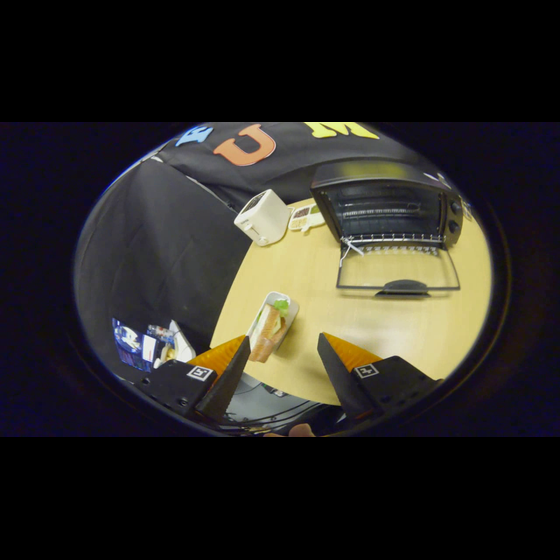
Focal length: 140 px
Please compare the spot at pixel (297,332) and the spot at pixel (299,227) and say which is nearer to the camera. the spot at pixel (297,332)
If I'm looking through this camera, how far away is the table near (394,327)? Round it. 18 centimeters
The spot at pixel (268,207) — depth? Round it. 39 centimeters
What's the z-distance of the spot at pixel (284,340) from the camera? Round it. 28 centimeters
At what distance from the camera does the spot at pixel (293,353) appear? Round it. 25 centimeters
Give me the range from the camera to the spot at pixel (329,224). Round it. 27 centimeters
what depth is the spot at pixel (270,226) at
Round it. 40 centimeters
